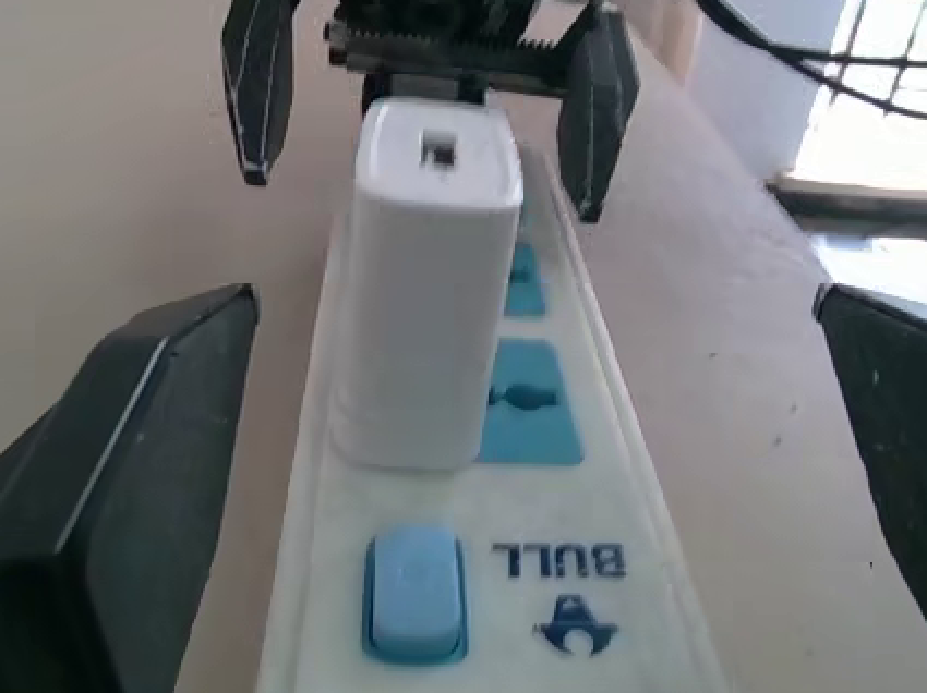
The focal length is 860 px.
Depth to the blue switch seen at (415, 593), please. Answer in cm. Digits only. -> 10.5
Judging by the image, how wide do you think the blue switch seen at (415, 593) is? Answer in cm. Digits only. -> 1.2
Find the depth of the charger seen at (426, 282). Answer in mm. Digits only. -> 116
